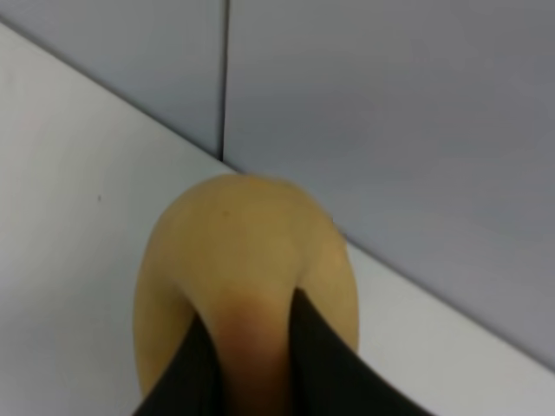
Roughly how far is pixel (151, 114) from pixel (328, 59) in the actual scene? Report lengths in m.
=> about 0.159 m
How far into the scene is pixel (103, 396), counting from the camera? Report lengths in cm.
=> about 24.5 cm
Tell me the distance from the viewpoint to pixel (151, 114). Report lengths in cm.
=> about 32.8 cm
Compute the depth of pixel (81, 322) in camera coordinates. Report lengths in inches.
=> about 10.3 in
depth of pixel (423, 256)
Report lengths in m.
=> about 0.266 m
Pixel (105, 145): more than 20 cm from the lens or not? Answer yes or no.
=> yes
